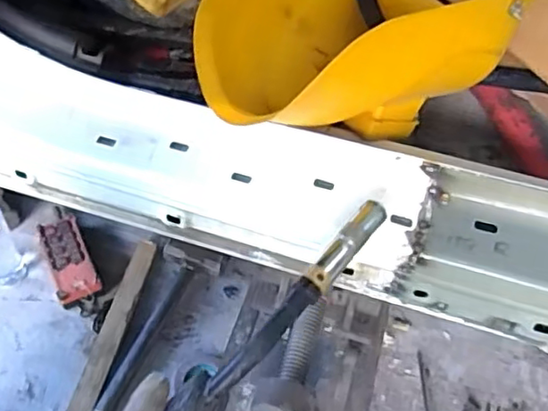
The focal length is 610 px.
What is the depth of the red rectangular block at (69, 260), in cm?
104.5
